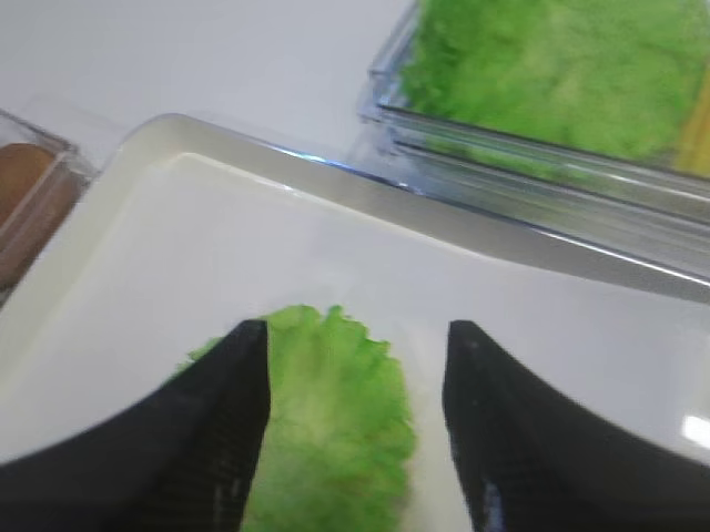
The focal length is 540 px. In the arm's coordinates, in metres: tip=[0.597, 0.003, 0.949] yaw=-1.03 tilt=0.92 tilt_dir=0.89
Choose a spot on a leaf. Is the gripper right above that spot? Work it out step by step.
Leaf: pixel (333, 420)
Spot straight below the gripper: (464, 427)
Error right in the image ≈ -0.046 m
Error up in the image ≈ 0.002 m
Image right, in the arm's axes = (cos(yaw), sin(yaw)) = (cos(-1.03), sin(-1.03)) = (0.515, -0.857)
Image up, in the arm's axes = (-sin(yaw), cos(yaw)) = (0.857, 0.515)
Move = error right × image right + error up × image up = -0.046 × (0.515, -0.857) + 0.002 × (0.857, 0.515) = (-0.022, 0.040) m
New position = tip + move = (0.597, 0.003) + (-0.022, 0.040) = (0.575, 0.043) m
Length of the move = √((-0.022)² + 0.040²) = 0.046 m
Lined up (within 0.02 m)? 0.046 ≥ 0.02, so no
